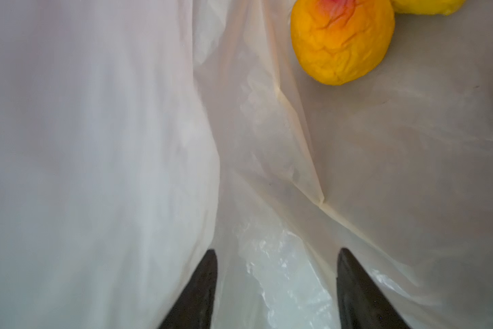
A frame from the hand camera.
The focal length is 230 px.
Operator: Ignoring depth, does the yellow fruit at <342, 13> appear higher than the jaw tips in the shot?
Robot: yes
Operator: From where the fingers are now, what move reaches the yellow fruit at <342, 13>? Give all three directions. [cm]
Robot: 3.9 right, then 8.7 up, then 8.7 forward
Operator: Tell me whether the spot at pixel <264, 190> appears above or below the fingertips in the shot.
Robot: above
